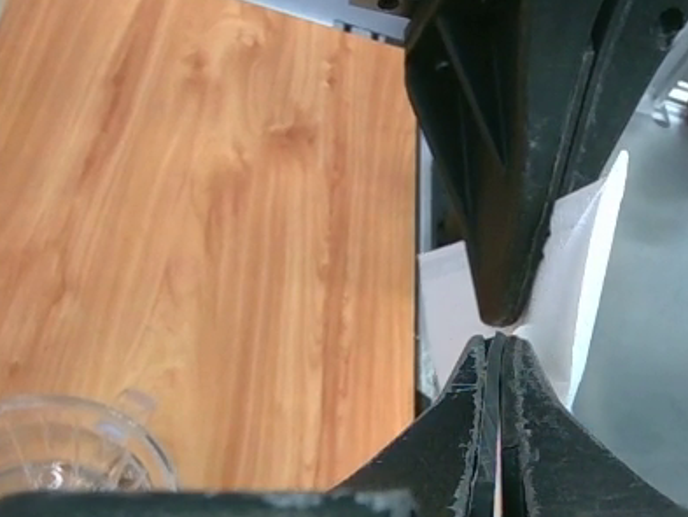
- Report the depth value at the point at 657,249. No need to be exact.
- It's about 725 mm away.
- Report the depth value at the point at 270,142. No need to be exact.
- It's about 675 mm away.
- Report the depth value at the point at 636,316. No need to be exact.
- It's about 668 mm away.
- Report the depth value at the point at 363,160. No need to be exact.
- It's about 693 mm away.
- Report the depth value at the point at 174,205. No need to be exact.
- It's about 614 mm away.
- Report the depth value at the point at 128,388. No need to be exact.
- It's about 526 mm away.
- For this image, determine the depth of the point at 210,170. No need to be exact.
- About 642 mm.
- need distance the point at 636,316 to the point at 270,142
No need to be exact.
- 363 mm or so.
